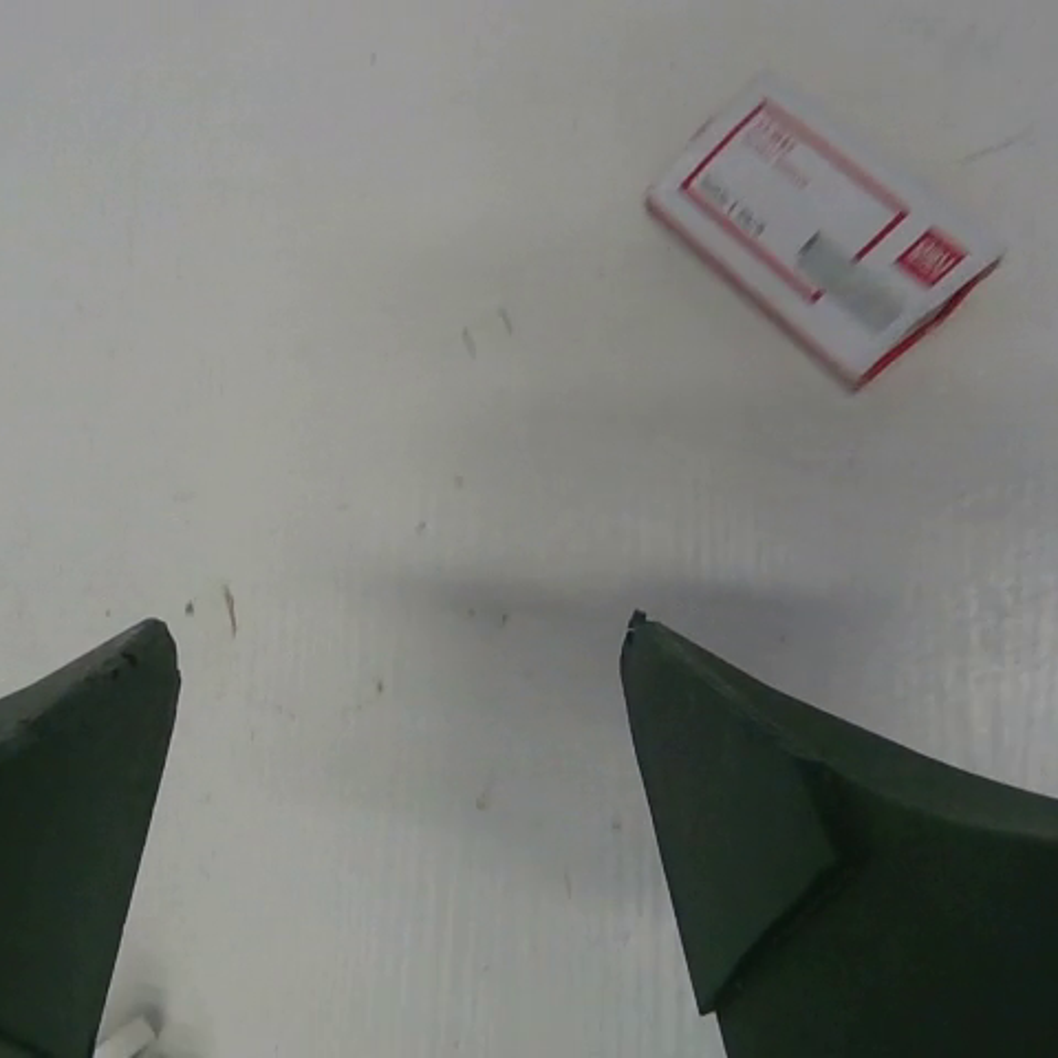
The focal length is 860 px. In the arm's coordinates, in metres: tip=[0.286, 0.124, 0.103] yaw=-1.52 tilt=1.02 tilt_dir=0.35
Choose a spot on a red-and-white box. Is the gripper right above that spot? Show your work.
Red-and-white box: at (843, 247)
Going straight down, the gripper lands at: (546, 623)
Gap right in the image ≈ 0.072 m
Gap up in the image ≈ 0.084 m
Image right, in the arm's axes = (cos(yaw), sin(yaw)) = (cos(-1.52), sin(-1.52)) = (0.051, -0.999)
Image up, in the arm's axes = (-sin(yaw), cos(yaw)) = (0.999, 0.051)
Move = gap right · image right + gap up · image up = 0.072 · (0.051, -0.999) + 0.084 · (0.999, 0.051) = (0.088, -0.068) m
Goal = tip + move = (0.286, 0.124) + (0.088, -0.068) = (0.374, 0.056) m
Distance to move = √(0.088² + (-0.068)²) = 0.111 m
Lined up (within 0.02 m)? 0.111 ≥ 0.02, so no
